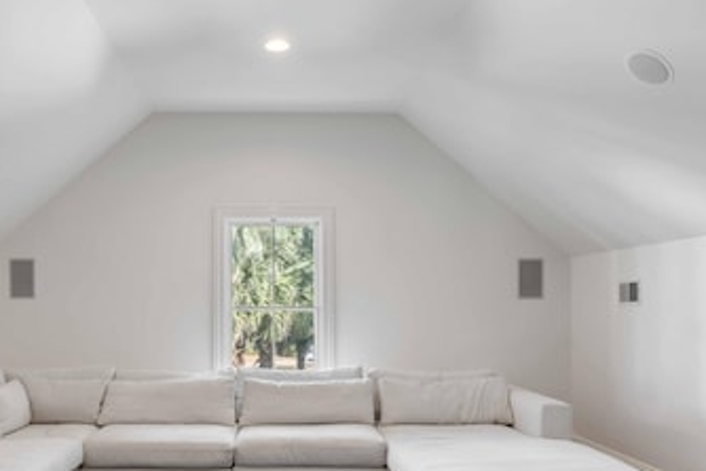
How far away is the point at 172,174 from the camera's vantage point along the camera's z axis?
523 cm

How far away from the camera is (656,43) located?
9.26ft

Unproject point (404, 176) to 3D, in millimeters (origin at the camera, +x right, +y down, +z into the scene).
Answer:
(397, -464, 5470)

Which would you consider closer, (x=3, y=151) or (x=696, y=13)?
(x=696, y=13)

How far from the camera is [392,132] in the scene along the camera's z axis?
5.48 meters

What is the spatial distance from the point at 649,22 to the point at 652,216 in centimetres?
171

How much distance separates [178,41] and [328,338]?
2559 mm

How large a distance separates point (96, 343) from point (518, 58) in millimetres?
3679

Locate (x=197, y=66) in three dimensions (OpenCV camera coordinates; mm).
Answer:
(-1006, -1070, 4225)

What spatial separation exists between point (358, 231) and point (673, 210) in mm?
2271

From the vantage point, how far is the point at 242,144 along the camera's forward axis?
209 inches

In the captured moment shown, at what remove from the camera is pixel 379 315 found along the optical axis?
17.4 feet

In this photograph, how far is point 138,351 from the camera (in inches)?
199

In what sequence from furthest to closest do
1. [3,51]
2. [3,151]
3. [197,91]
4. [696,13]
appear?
[197,91] > [3,151] > [3,51] > [696,13]

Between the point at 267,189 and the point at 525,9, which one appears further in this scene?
the point at 267,189

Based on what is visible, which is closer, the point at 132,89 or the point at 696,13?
the point at 696,13

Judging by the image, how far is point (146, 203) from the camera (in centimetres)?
519

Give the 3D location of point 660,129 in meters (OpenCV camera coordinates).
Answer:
(1.43, -0.48, 3.32)

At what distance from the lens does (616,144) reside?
3.68 meters

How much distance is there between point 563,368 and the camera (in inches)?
217

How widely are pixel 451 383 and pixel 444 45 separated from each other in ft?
7.43

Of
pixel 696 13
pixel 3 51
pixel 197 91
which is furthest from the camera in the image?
pixel 197 91

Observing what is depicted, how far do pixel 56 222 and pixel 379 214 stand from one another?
2601 millimetres
